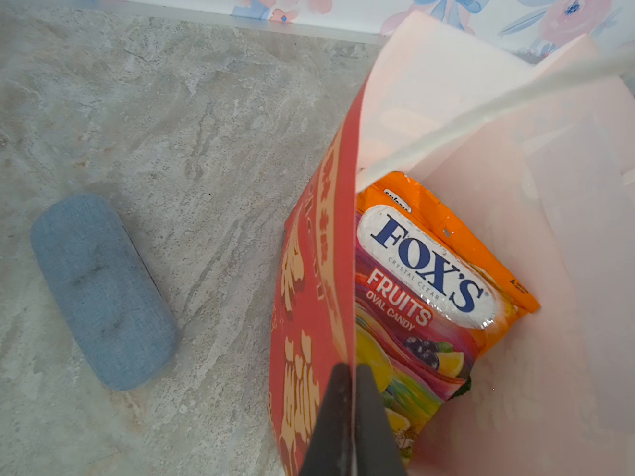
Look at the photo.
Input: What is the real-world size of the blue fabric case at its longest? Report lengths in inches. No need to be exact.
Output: ~6 inches
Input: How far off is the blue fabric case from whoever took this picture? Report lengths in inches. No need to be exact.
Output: ~10 inches
